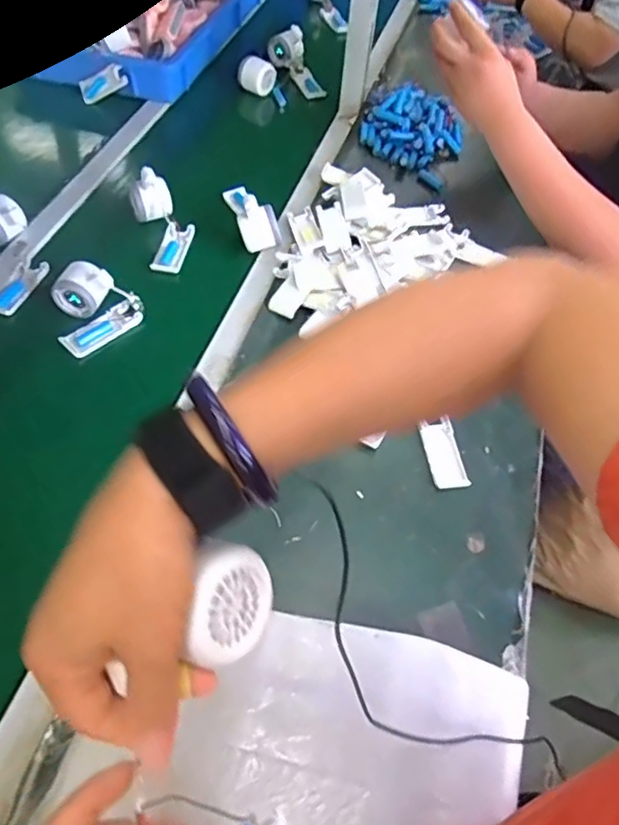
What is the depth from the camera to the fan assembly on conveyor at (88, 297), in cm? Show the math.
Edges: (59, 342), (137, 295)
True size across the line of sight: about 12.0 cm
Size in the image = sqrt((137 - 59)^2 + (342 - 295)^2) = 91 px
Focal length: about 580 px
Distance from the camera = focal length * true size / size in the image = 580 * 12.0 / 91 = 76.5 cm
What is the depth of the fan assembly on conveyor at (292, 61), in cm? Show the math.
Edges: (281, 32), (308, 100)
True size across the line of sight: about 15.0 cm
Size in the image = sqrt((308 - 281)^2 + (100 - 32)^2) = 73 px
Distance from the camera = focal length * true size / size in the image = 580 * 15.0 / 73 = 119.2 cm
